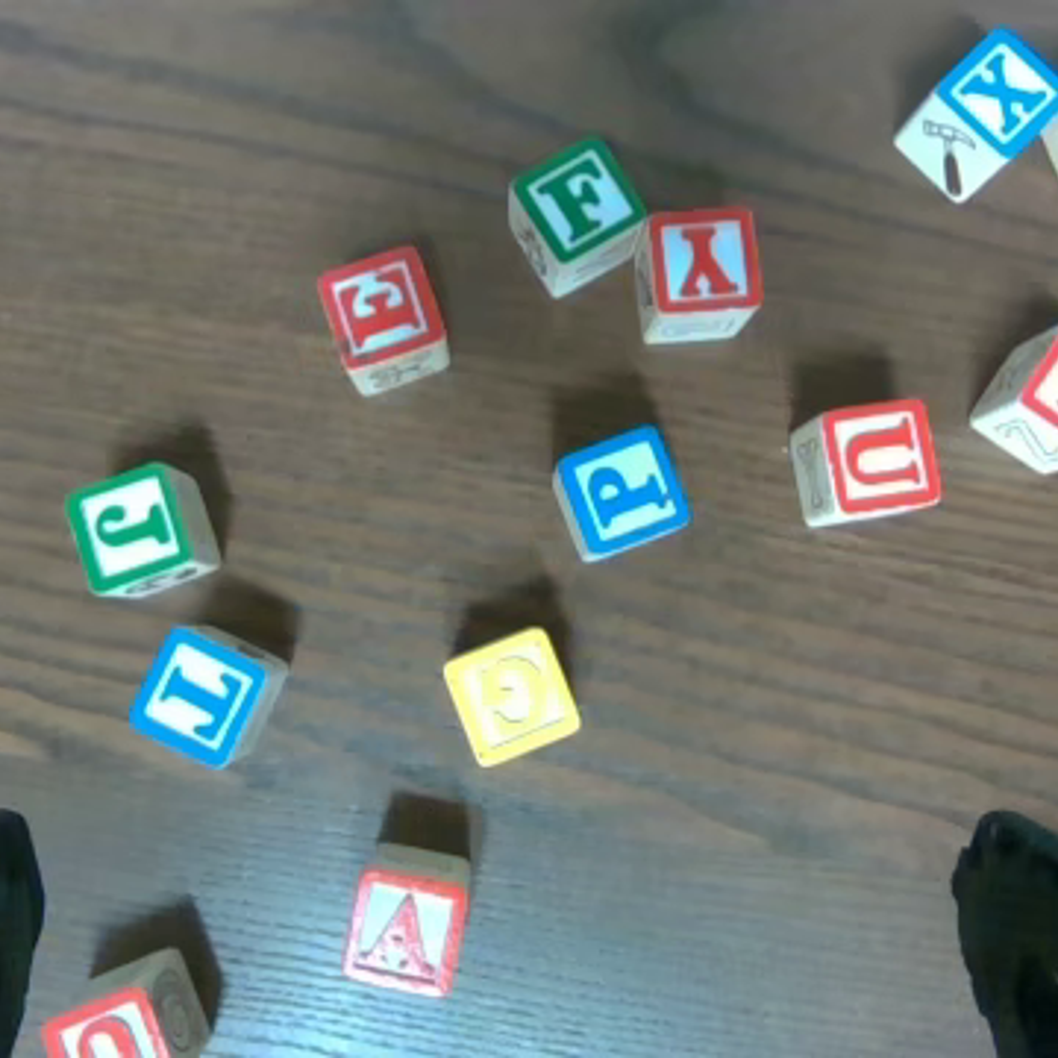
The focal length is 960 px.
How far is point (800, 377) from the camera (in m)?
0.299
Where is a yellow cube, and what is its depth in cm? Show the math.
Pixel: (506, 697)
Opposite edges: (491, 643), (534, 750)
Size in pixels = sqrt((534 - 491)**2 + (750 - 643)**2) = 115 px
Real size ~ 3.1 cm
Distance from the camera = focal length * real size / size in pixels = 960 * 3.1 / 115 = 25.9 cm
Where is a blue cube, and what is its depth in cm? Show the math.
Pixel: (621, 489)
Opposite edges: (562, 516), (677, 470)
Size in pixels = sqrt((677 - 562)**2 + (516 - 470)**2) = 124 px
Real size ~ 3.4 cm
Distance from the camera = focal length * real size / size in pixels = 960 * 3.4 / 124 = 26.3 cm
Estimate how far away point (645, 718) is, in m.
0.290
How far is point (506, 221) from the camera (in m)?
0.305
